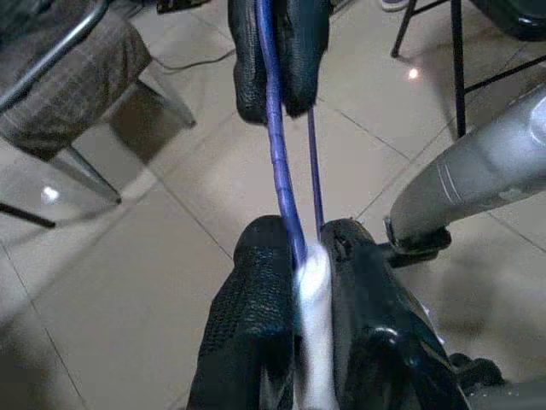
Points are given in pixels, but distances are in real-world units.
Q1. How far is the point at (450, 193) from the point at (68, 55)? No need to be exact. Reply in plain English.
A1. Roughly 0.89 m in a straight line.

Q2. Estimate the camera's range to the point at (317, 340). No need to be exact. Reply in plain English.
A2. 0.07 m.

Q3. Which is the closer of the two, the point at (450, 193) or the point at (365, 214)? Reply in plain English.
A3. It looks like the point at (450, 193) is nearer.

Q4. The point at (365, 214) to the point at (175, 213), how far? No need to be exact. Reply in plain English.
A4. ~0.57 m

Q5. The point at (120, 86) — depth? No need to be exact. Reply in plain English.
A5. 0.91 m from the camera.

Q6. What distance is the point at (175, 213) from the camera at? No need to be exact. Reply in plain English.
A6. Roughly 1.06 m from the viewpoint.

